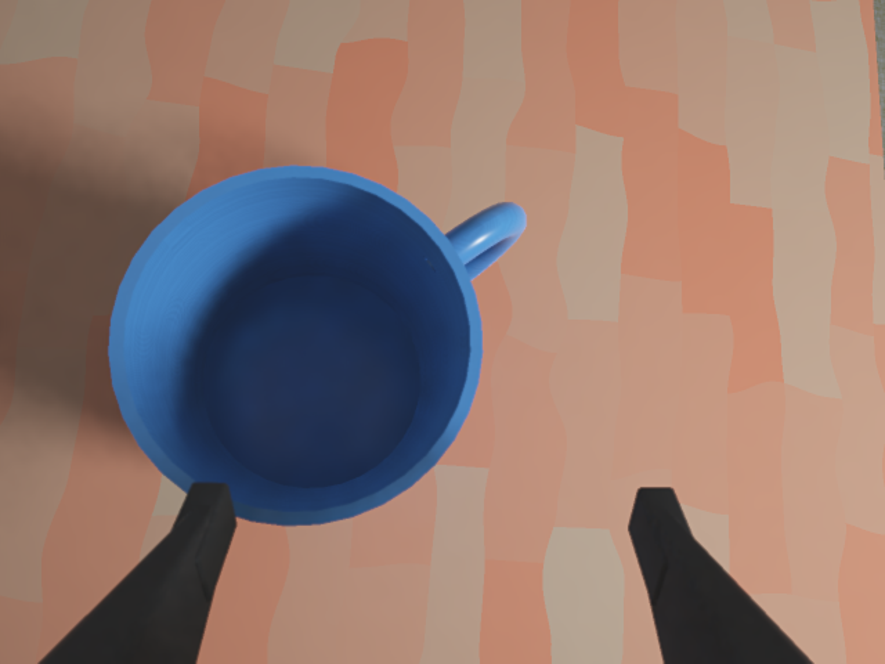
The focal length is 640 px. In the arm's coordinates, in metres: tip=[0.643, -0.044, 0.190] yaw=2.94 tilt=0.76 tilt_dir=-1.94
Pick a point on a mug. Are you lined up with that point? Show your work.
Mug: pixel (303, 340)
Going straight down, the gripper lands at: (384, 479)
Error right in the image ≈ -0.031 m
Error up in the image ≈ 0.049 m
Image right, in the arm's axes = (cos(yaw), sin(yaw)) = (cos(2.94), sin(2.94)) = (-0.980, 0.200)
Image up, in the arm's axes = (-sin(yaw), cos(yaw)) = (-0.200, -0.980)
Move = error right · image right + error up · image up = -0.031 · (-0.980, 0.200) + 0.049 · (-0.200, -0.980) = (0.021, -0.054) m
Target = tip + move = (0.643, -0.044) + (0.021, -0.054) = (0.664, -0.098) m
Distance to move = √(0.021² + (-0.054)²) = 0.058 m
Lined up (within 0.02 m)? 0.058 ≥ 0.02, so no
